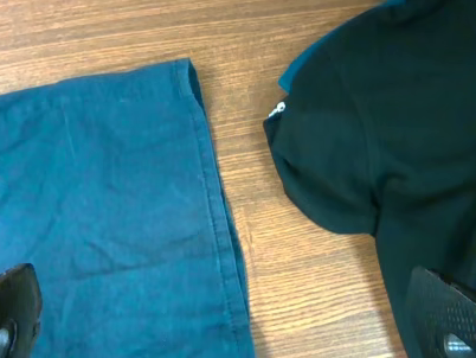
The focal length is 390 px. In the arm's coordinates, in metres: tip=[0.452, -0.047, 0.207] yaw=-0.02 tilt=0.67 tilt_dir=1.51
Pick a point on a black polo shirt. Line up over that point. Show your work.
Black polo shirt: at (439, 128)
Going straight down, the gripper lands at: (224, 251)
Error right in the image ≈ 0.170 m
Error up in the image ≈ 0.095 m
Image right, in the arm's axes = (cos(yaw), sin(yaw)) = (cos(-0.02), sin(-0.02)) = (1.000, -0.020)
Image up, in the arm's axes = (-sin(yaw), cos(yaw)) = (0.020, 1.000)
Move = error right × image right + error up × image up = 0.170 × (1.000, -0.020) + 0.095 × (0.020, 1.000) = (0.172, 0.092) m
Target = tip + move = (0.452, -0.047) + (0.172, 0.092) = (0.624, 0.045) m
Length of the move = √(0.172² + 0.092²) = 0.195 m
Lined up already (within 0.02 m)? 0.195 ≥ 0.02, so no
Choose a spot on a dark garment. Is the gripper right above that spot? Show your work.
Dark garment: at (55, 176)
Going straight down, the gripper lands at: (224, 251)
Error right in the image ≈ -0.139 m
Error up in the image ≈ 0.059 m
Image right, in the arm's axes = (cos(yaw), sin(yaw)) = (cos(-0.02), sin(-0.02)) = (1.000, -0.020)
Image up, in the arm's axes = (-sin(yaw), cos(yaw)) = (0.020, 1.000)
Move = error right × image right + error up × image up = -0.139 × (1.000, -0.020) + 0.059 × (0.020, 1.000) = (-0.138, 0.062) m
Target = tip + move = (0.452, -0.047) + (-0.138, 0.062) = (0.314, 0.015) m
Length of the move = √((-0.138)² + 0.062²) = 0.151 m
Lined up (within 0.02 m)? 0.151 ≥ 0.02, so no
